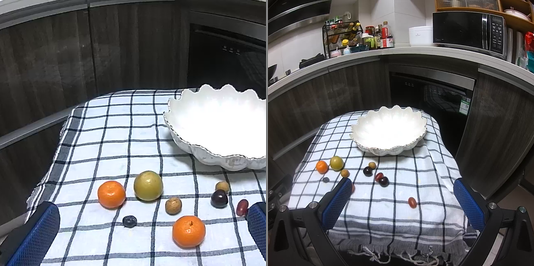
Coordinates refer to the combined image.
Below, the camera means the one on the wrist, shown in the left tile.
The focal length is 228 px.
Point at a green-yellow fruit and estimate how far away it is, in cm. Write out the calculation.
Position in the image: (148, 186)
Endpoints: (148, 170), (148, 202)
Span in pixels = 202 - 170 = 32 px
Actual span: about 5.0 cm
Depth = focal length * actual span / span in pixels = 228 * 5.0 / 32 = 35.6 cm
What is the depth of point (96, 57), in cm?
69.2
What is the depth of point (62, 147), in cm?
46.3
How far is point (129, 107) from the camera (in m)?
0.611
